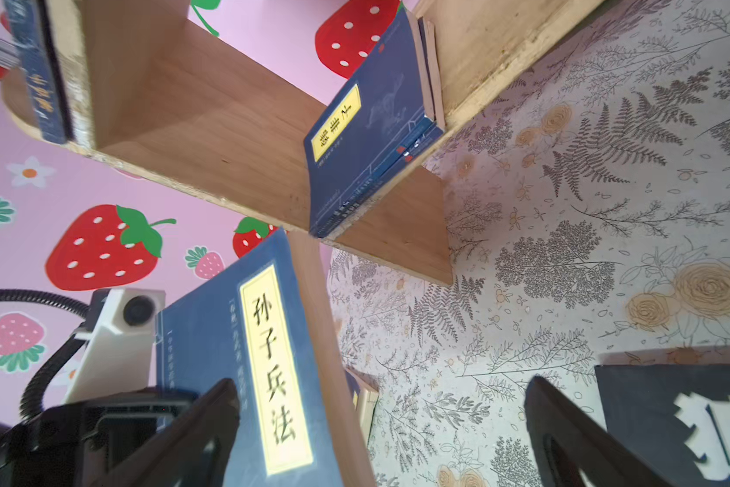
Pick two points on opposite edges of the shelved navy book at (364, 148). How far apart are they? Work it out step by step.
Actual span ≈ 19.5 cm
Endpoints: (310, 223), (435, 50)
Span in pixels = √((435 − 310)² + (223 − 50)²) = 213 px
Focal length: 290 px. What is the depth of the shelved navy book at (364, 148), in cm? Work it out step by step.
Depth = focal length × actual span / span in pixels = 290 × 19.5 / 213 = 26.5 cm
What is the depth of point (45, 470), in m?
0.148
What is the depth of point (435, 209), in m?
0.496
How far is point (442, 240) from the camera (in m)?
0.473
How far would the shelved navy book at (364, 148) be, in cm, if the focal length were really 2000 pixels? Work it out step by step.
Depth = focal length × actual span / span in pixels = 2000 × 19.5 / 213 = 183.1 cm
